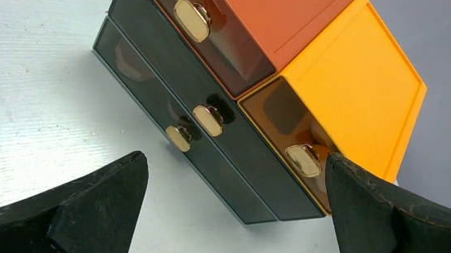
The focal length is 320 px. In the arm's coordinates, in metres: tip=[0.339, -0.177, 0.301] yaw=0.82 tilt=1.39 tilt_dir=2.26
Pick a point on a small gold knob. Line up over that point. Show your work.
Small gold knob: at (179, 135)
Where the gripper would land: (89, 230)
Gap right in the picture: about 0.070 m
Gap up in the picture: about 0.114 m
Picture right, in the arm's axes = (cos(yaw), sin(yaw)) = (cos(0.82), sin(0.82)) = (0.682, 0.731)
Picture up, in the arm's axes = (-sin(yaw), cos(yaw)) = (-0.731, 0.682)
Move = gap right * picture right + gap up * picture up = 0.070 * (0.682, 0.731) + 0.114 * (-0.731, 0.682) = (-0.036, 0.129) m
New position = tip + move = (0.339, -0.177) + (-0.036, 0.129) = (0.303, -0.048) m
Length of the move = sqrt((-0.036)^2 + 0.129^2) = 0.134 m
Lined up before moving (within 0.02 m)? 0.134 >= 0.02, so no
